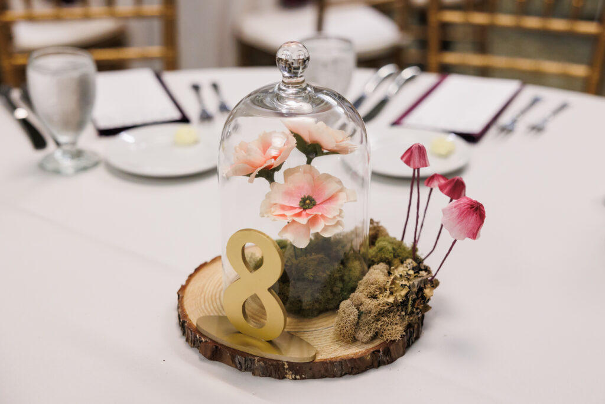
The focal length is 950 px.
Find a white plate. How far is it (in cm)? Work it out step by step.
Location: (162, 151)
Endpoints: (107, 151), (217, 151)
Span in pixels = 217 − 107 = 110 px
Real span ≈ 14.9 cm
Distance from the camera = focal length × real span / span in pixels = 950 × 14.9 / 110 = 128.7 cm
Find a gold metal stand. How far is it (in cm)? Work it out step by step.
Location: (256, 345)
Endpoints: (196, 324), (314, 356)
Span in pixels = √((314 − 196)² + (356 − 324)²) = 122 px
Real span ≈ 12.1 cm
Distance from the camera = focal length × real span / span in pixels = 950 × 12.1 / 122 = 94.2 cm
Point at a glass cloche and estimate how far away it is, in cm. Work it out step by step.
Location: (298, 186)
Endpoints: (281, 46), (315, 314)
Span in pixels = √((315 − 281)² + (314 − 46)²) = 270 px
Real span ≈ 27.1 cm
Distance from the camera = focal length × real span / span in pixels = 950 × 27.1 / 270 = 95.4 cm
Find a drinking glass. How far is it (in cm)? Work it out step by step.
Location: (64, 103)
Endpoints: (57, 47), (71, 173)
Span in pixels = √((71 − 57)² + (173 − 47)²) = 127 px
Real span ≈ 16.6 cm
Distance from the camera = focal length × real span / span in pixels = 950 × 16.6 / 127 = 124.2 cm
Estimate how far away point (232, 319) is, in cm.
94.1
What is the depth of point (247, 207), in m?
0.971
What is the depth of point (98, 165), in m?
1.271
